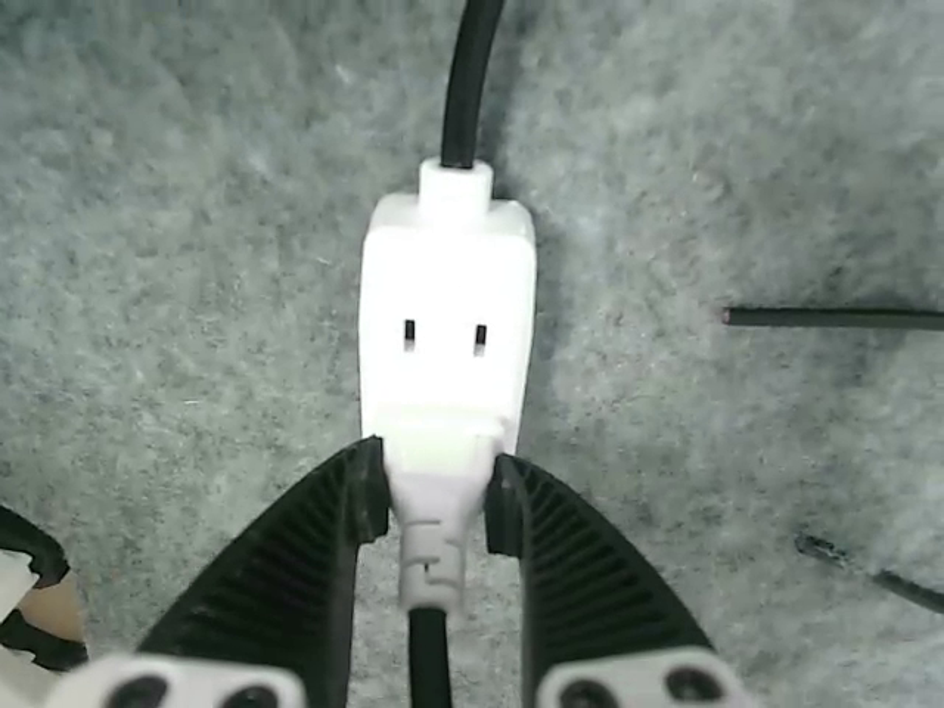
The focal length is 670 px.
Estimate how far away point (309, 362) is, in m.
0.149
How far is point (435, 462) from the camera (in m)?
0.125
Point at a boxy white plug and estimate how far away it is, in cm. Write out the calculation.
Position in the image: (450, 258)
Edge pixels: (432, 605), (454, 170)
Size in the image = √((454 - 432)² + (605 - 170)²) = 436 px
Real size ≈ 7.6 cm
Distance from the camera = focal length · real size / size in the image = 670 · 7.6 / 436 = 11.7 cm
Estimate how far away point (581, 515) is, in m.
0.108
